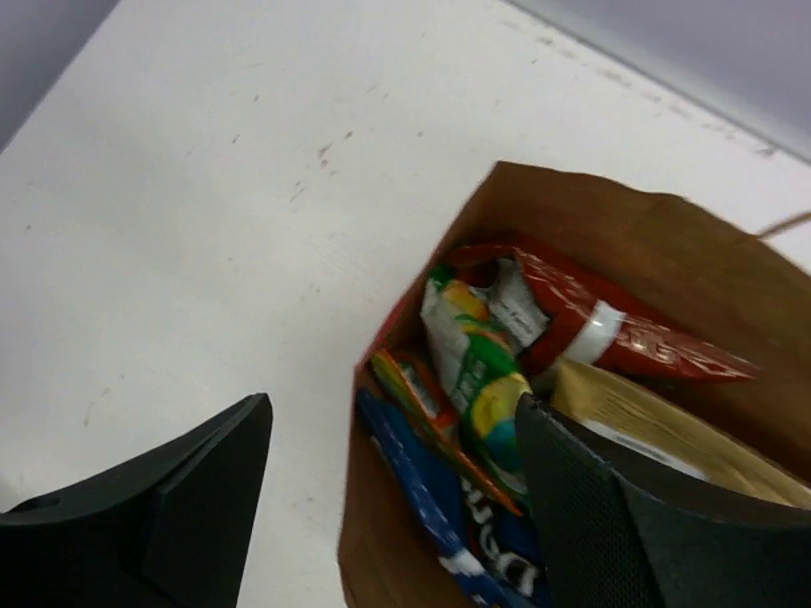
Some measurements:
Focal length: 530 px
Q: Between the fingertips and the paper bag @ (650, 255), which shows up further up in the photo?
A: The paper bag @ (650, 255)
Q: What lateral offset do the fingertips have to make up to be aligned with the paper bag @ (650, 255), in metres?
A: Right by 0.125 metres
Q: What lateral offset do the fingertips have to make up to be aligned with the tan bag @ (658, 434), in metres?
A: Right by 0.121 metres
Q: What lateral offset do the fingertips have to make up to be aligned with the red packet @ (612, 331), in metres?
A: Right by 0.111 metres
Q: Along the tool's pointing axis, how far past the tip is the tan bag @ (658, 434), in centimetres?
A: 3.3 centimetres
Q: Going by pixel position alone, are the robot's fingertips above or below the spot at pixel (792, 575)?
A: Above
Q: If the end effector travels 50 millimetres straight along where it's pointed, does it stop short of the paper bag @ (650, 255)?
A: Yes
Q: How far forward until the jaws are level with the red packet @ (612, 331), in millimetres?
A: 86 millimetres
